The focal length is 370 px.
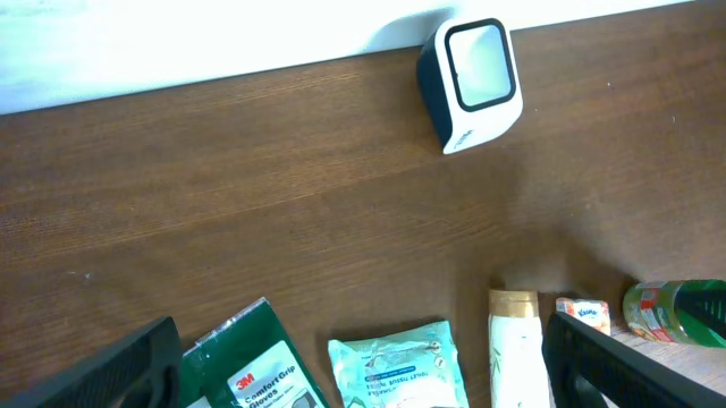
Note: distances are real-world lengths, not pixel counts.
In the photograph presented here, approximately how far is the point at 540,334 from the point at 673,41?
1.653 feet

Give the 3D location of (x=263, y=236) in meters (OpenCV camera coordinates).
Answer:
(-0.102, 0.032, 0.375)

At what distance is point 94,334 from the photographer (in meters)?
0.329

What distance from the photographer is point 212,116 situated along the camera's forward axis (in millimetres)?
389

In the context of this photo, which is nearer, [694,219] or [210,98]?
[210,98]

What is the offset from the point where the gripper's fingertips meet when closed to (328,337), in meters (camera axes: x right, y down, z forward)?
(-0.035, 0.099, 0.272)

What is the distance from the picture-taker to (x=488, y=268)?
415 mm

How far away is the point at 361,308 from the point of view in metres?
0.379

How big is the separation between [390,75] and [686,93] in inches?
17.58

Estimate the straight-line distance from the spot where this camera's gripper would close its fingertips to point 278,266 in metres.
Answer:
0.291

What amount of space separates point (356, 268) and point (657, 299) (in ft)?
1.079

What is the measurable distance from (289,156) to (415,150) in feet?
0.471

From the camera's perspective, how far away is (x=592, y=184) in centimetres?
46.6

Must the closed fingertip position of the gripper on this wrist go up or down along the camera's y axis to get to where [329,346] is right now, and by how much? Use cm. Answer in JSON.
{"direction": "down", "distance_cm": 10.1}

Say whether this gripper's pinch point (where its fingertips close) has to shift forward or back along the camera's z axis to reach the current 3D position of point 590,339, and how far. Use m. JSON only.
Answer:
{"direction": "back", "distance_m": 0.019}

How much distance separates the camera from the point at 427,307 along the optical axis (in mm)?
392

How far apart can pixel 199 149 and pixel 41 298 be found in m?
0.193

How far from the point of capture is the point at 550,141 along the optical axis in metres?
0.466

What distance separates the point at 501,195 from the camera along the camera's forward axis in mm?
437

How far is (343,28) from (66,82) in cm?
27.0

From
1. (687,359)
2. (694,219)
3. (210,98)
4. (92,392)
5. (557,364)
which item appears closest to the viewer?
(92,392)

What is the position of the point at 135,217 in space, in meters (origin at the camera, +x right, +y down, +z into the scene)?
(-0.222, 0.012, 0.355)

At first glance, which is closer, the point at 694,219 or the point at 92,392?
the point at 92,392

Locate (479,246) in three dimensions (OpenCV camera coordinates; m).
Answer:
(0.131, 0.047, 0.418)

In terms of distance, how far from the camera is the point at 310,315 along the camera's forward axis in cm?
36.8

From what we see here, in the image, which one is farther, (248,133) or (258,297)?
(248,133)

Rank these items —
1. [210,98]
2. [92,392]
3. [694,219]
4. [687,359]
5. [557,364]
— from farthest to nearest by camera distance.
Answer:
[694,219] → [687,359] → [210,98] → [557,364] → [92,392]
